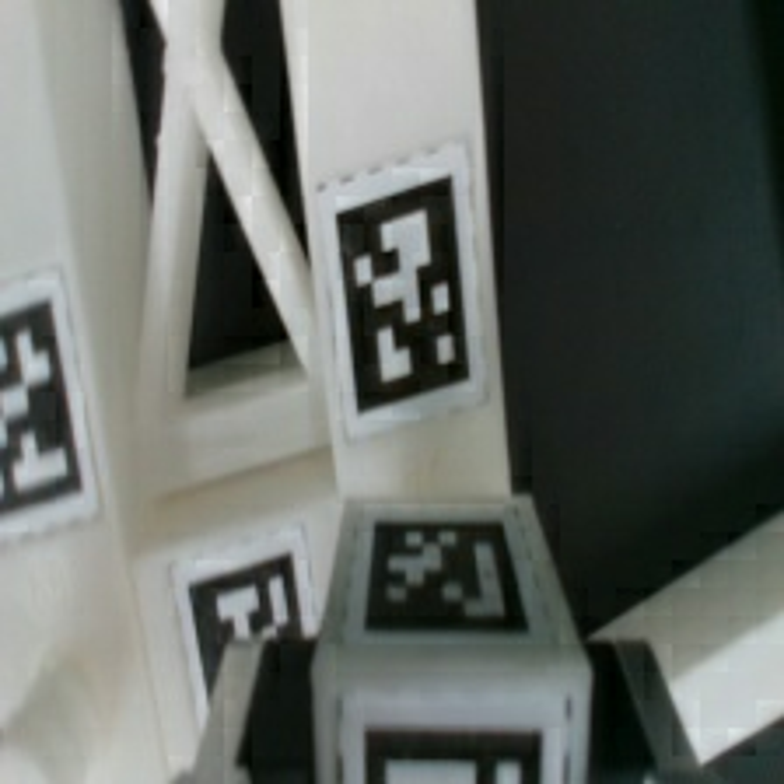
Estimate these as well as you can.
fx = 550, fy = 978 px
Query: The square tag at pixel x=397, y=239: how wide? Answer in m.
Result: 0.023 meters
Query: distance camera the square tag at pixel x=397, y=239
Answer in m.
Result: 0.088 meters
